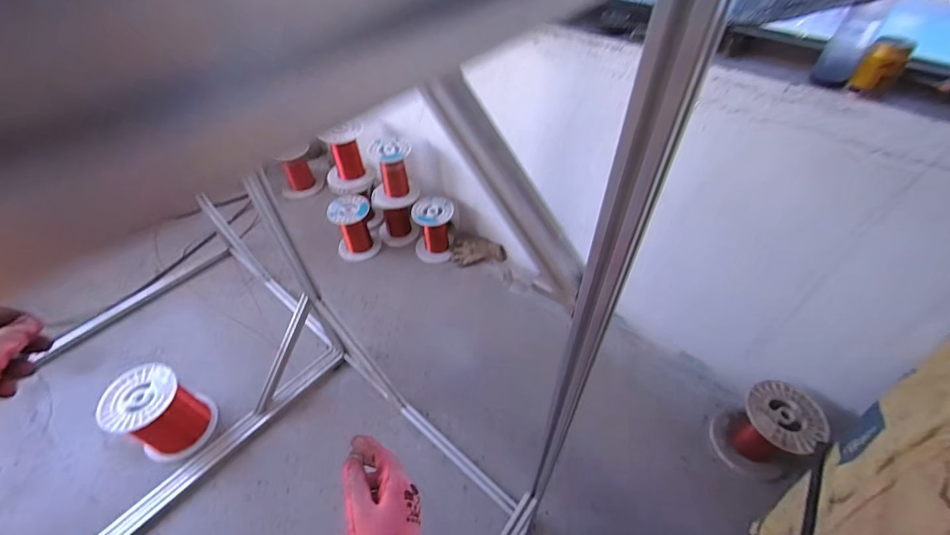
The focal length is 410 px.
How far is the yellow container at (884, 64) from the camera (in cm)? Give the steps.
Opposite edges: (899, 38), (864, 92)
Physical size ≈ 11.9 cm
Size in the image = sqrt((899 - 864)^2 + (92 - 38)^2) = 64 px
Distance from the camera = focal length * physical size / size in the image = 410 * 11.9 / 64 = 76.2 cm
